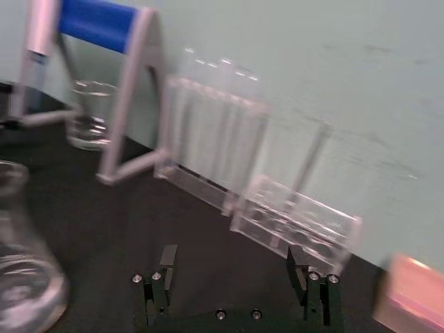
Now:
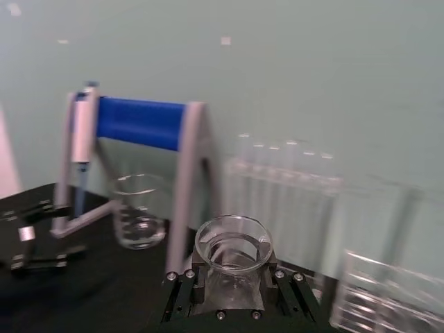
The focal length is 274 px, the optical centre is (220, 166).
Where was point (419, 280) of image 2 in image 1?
[314, 206]
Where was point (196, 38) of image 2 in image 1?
out of view
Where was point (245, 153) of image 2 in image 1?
[187, 68]
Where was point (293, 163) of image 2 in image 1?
[226, 83]
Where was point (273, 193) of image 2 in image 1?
[213, 116]
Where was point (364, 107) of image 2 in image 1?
[298, 40]
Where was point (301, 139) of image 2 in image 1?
[243, 66]
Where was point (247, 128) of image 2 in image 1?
[199, 49]
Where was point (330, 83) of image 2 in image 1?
[274, 12]
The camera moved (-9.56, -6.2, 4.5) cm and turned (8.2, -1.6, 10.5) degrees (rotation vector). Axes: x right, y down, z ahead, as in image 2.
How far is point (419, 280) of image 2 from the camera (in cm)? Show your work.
Match in image 1: (314, 206)
Lens distortion: small
With the camera's turn undone = (314, 206) rotated by (-8.2, 1.6, -10.5) degrees = (335, 228)
Shift in x = 335 - 419 = -84 px
Pixels from centre = 335 - 220 = 115 px
Depth = (focal length · move right - pixels from centre · move ahead) / shift = (274 · (-9.56) - 115 · 4.5) / (-84) = (-2619.44 - 517.5) / (-84) = -3136.94 / (-84) = 37.3 cm
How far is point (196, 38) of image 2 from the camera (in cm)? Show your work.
Match in image 1: out of view, so can't triangulate
Estimated depth ≈ 44.2 cm
